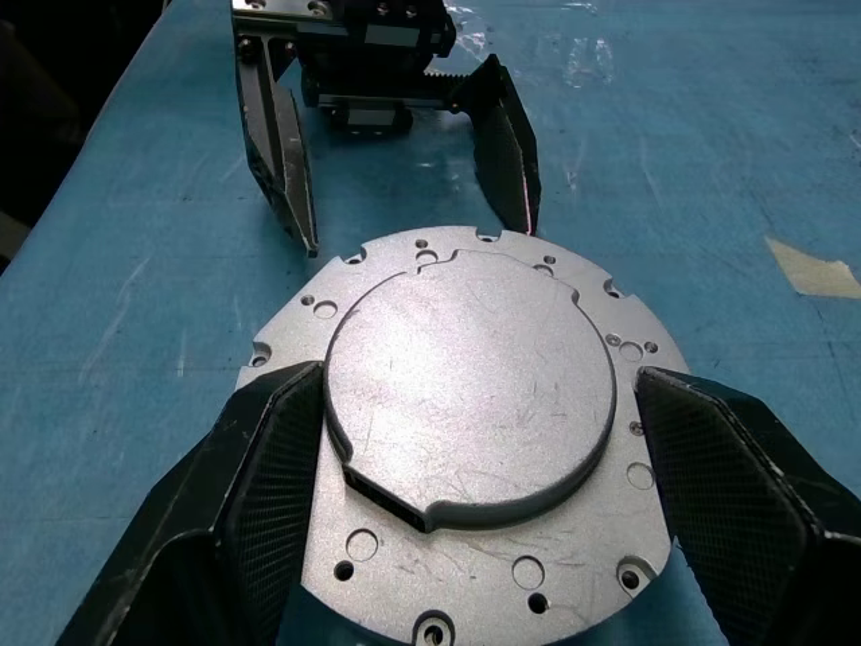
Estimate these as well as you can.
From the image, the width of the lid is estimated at 5.3 centimeters.
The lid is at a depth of 9.6 centimeters.
